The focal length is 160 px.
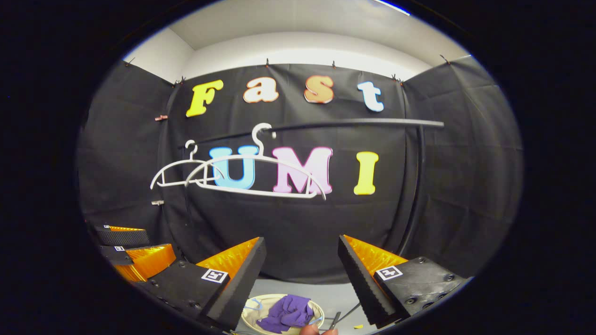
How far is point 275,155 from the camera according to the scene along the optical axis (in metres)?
0.86

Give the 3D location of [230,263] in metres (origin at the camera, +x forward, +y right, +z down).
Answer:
(0.085, -0.053, 0.085)

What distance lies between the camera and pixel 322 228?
885mm

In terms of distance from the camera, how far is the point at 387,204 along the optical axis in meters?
0.89

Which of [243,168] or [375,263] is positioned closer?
[375,263]

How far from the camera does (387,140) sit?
88.8 cm

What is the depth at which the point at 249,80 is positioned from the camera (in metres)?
0.86

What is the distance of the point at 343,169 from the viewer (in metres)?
0.87

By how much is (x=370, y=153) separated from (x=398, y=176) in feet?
0.99

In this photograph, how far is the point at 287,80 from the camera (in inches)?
34.74

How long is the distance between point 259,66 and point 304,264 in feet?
5.66

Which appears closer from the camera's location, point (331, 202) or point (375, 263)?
point (375, 263)

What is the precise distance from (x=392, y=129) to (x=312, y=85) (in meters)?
0.66

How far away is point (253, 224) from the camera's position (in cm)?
86.5

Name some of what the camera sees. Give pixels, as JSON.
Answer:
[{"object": "grey floor", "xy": [336, 294]}, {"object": "crumpled purple garment", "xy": [286, 312]}, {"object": "round pale laundry hamper", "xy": [249, 317]}]

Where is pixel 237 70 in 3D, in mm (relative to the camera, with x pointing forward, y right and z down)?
(858, -463, -851)

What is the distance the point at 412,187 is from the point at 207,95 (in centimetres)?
166.4
